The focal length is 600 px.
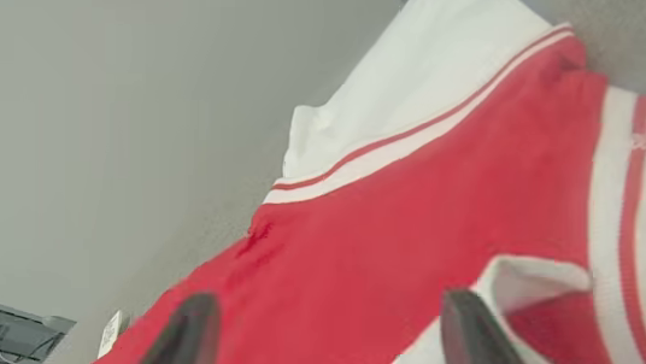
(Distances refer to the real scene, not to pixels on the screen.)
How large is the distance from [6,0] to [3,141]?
8.53 inches

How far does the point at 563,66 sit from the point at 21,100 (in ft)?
2.159

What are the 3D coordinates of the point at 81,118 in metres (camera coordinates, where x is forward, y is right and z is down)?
(0.721, -0.291, -0.076)

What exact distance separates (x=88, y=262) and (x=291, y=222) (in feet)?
2.533

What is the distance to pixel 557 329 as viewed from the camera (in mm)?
159

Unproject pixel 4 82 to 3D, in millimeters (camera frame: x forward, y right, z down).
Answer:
(677, -361, -113)

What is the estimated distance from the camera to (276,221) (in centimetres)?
31.0

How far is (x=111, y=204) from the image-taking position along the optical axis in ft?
2.794

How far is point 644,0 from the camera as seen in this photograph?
20.7cm

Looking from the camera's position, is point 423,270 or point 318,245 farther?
point 318,245

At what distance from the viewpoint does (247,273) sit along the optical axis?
309 mm

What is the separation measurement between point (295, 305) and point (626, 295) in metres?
0.145

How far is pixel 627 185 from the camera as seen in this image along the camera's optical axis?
16.9 centimetres

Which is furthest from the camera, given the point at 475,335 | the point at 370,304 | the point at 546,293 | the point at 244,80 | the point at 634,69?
the point at 244,80

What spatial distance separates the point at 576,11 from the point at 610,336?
133 millimetres

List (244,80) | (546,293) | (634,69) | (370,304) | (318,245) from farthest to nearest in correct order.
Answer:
(244,80) → (318,245) → (370,304) → (634,69) → (546,293)

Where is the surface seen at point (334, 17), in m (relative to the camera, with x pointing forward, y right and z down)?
(0.615, 0.012, -0.167)

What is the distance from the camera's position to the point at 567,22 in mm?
230

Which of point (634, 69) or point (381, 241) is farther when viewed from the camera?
point (381, 241)

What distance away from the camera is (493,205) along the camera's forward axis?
0.653 feet

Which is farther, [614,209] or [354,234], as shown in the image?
[354,234]

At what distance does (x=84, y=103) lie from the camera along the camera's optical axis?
0.702 metres

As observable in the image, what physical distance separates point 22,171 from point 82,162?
88 mm
